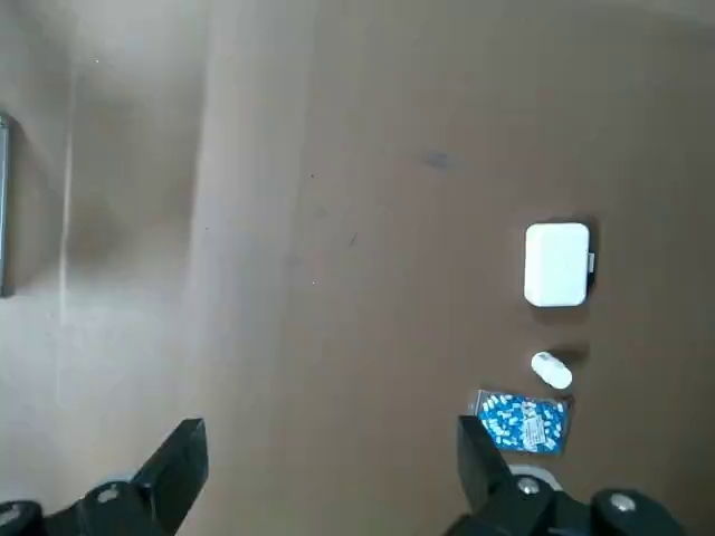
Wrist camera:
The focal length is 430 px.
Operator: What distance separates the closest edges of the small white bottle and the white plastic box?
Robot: 2.8 in
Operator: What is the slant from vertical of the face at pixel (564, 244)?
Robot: 86 deg
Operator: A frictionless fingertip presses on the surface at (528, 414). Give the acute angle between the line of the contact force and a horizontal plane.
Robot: 85 deg
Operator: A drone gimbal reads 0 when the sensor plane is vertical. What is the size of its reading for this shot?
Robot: 81 deg
